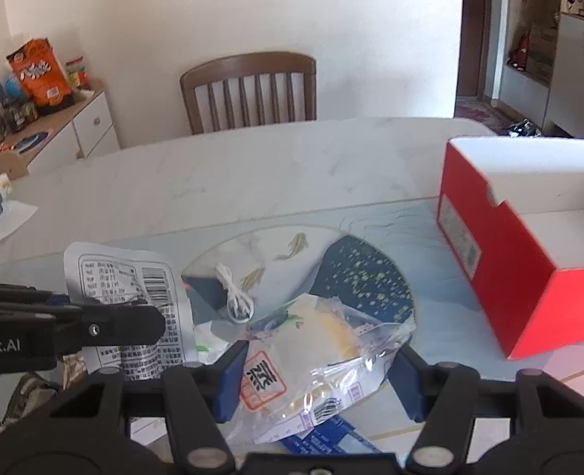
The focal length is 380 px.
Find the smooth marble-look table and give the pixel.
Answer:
(253,163)

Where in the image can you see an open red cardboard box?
(572, 261)

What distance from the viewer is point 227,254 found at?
0.42 meters

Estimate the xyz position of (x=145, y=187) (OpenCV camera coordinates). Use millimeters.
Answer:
(-228, -79, 562)

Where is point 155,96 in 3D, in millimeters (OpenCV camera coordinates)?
(-480, -493, 1216)

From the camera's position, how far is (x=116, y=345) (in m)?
0.15

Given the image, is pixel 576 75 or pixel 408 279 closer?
pixel 408 279

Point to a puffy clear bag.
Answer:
(324,360)

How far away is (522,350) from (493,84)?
3.13m

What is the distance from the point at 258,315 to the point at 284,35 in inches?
42.67

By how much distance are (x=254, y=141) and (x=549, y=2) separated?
2701mm

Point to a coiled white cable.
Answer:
[232, 290]

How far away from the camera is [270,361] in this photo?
125 millimetres

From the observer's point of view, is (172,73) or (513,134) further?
(513,134)

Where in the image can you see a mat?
[372, 287]

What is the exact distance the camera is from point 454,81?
1.27 meters

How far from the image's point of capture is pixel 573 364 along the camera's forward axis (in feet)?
0.84

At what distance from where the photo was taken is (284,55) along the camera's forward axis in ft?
3.71

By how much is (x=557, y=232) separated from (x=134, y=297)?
1.521 feet

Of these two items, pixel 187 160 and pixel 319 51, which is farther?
pixel 319 51

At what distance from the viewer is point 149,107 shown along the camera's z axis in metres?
1.24

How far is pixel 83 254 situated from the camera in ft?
0.54

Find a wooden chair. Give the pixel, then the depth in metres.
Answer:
(248,92), 1.241 metres
